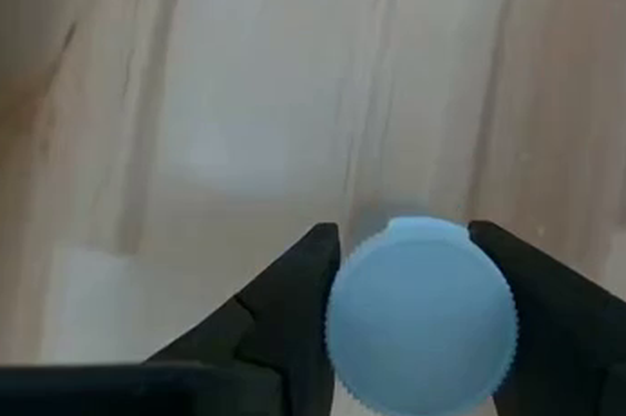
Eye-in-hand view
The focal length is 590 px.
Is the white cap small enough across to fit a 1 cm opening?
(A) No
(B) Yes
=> A
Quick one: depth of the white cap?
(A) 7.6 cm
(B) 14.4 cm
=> A
